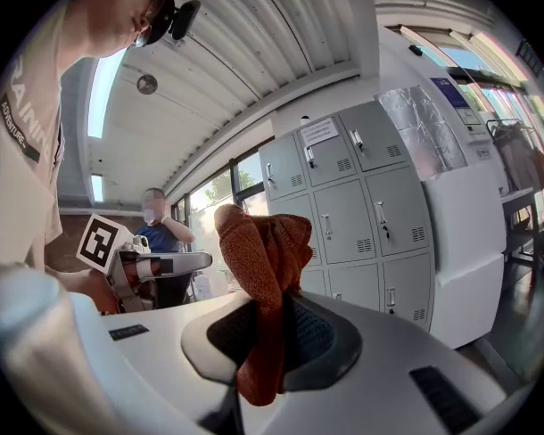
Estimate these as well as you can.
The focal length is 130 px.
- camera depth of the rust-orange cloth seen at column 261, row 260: 9 cm
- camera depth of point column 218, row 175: 245 cm
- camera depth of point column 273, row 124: 148 cm
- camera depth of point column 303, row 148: 80 cm
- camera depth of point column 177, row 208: 351 cm
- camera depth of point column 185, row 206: 307 cm
